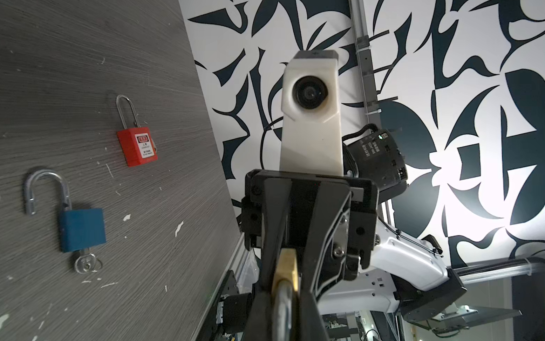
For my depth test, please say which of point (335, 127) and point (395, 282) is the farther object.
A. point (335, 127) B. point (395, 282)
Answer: B
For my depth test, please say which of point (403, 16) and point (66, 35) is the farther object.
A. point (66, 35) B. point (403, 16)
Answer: B
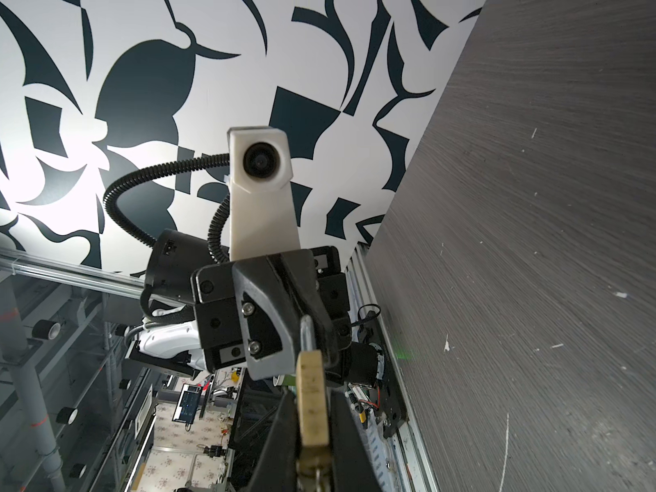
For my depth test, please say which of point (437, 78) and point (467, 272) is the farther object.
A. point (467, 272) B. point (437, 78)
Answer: B
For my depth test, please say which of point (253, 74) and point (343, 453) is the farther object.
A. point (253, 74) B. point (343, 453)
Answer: A
